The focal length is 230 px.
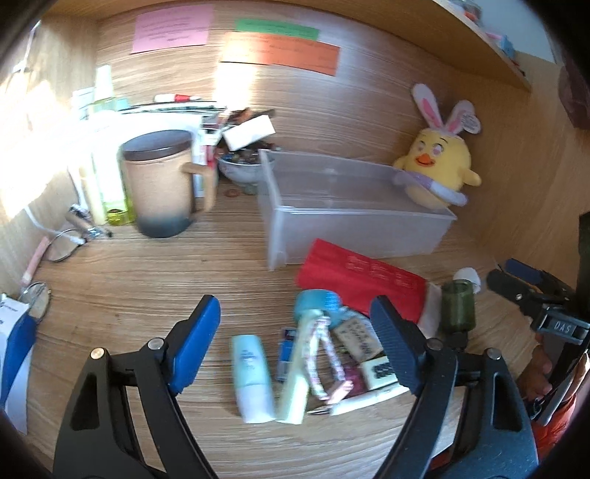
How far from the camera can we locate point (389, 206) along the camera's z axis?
0.397 m

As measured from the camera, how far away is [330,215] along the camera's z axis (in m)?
0.206

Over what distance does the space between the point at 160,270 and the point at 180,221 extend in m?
0.063

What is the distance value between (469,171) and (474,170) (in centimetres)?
7.5

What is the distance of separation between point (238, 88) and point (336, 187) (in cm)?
24.8

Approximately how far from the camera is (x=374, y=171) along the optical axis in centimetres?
36.4

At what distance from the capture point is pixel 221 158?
12.79 inches

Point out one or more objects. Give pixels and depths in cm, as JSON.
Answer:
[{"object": "pale tube", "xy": [250, 376], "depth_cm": 13.4}, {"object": "cream stick", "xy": [299, 368], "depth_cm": 13.8}, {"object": "beaded strap", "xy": [328, 353], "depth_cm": 16.8}]

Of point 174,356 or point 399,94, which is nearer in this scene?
point 174,356

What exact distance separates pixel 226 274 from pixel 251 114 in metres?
0.245

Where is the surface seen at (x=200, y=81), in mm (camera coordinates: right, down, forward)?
(-164, -273, 298)

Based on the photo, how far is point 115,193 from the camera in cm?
22.1

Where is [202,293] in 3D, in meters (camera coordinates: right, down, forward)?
(-0.088, 0.053, 0.199)

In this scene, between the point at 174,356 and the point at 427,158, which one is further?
the point at 427,158

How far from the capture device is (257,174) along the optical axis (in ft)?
1.089

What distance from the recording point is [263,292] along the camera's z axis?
214 millimetres

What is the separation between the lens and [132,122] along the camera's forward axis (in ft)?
0.658

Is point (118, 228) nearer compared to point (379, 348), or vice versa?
point (379, 348)
